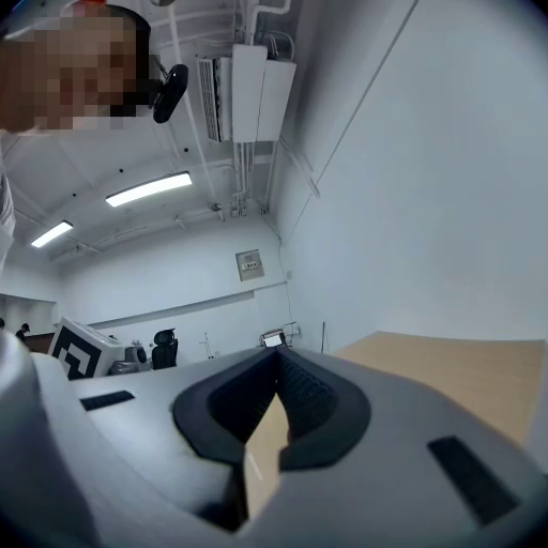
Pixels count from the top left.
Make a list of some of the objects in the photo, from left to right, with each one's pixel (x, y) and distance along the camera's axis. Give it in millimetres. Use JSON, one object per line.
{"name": "black office chair", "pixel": [164, 353], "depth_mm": 1341}
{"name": "ceiling light", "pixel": [181, 179], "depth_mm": 1641}

